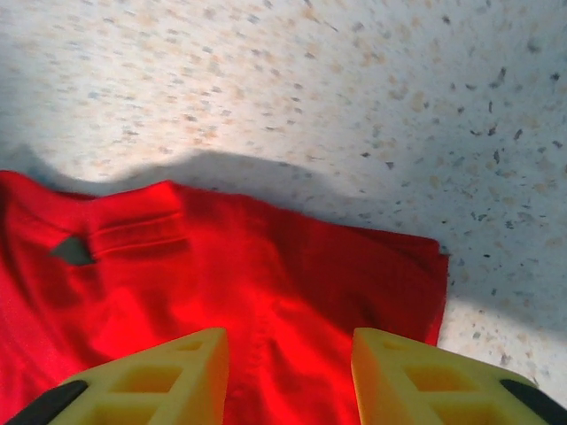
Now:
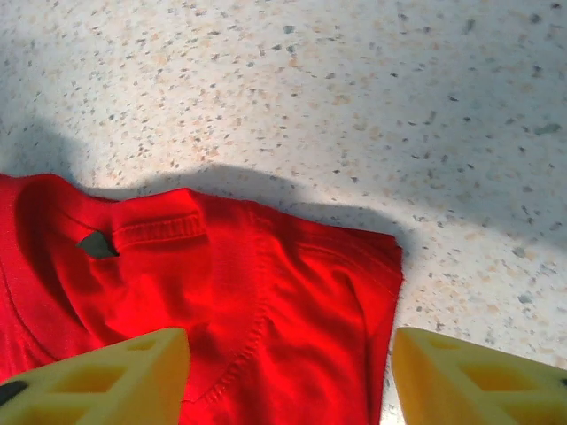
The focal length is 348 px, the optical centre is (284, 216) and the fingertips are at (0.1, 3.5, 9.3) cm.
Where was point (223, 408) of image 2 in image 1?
out of view
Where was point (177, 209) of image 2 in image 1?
[159, 207]
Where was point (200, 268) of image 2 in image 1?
[188, 279]
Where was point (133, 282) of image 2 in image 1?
[112, 294]
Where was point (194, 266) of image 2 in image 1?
[181, 276]
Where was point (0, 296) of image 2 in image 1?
out of view
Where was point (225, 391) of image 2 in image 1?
out of view
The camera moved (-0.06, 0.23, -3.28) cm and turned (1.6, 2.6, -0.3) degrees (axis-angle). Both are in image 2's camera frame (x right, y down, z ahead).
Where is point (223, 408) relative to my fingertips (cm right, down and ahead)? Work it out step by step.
Same point in image 1: out of view, so can't triangulate
Depth: about 14.9 cm
Right of the camera = (x - centre x) * depth / focal length = (223 - 284) * 14.9 / 348 = -2.6 cm
Down from the camera = (y - centre y) * depth / focal length = (408 - 216) * 14.9 / 348 = 8.2 cm
From the fingertips = (right, down, depth) - fingertips = (-2.6, 8.2, 14.9) - (0.1, 3.5, 9.3) = (-2.7, 4.7, 5.6) cm
Would the fingertips close on that exact spot? no
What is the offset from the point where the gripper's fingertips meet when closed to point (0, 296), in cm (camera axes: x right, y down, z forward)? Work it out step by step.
Same point in image 1: out of view, so can't triangulate
Depth: about 18.8 cm
Right of the camera: about -15.6 cm
Down from the camera: about 4.4 cm
From the fingertips = (right, down, depth) - fingertips = (-15.6, 4.4, 18.8) - (0.1, 3.5, 9.3) = (-15.7, 0.9, 9.5) cm
Would the fingertips close on that exact spot? no
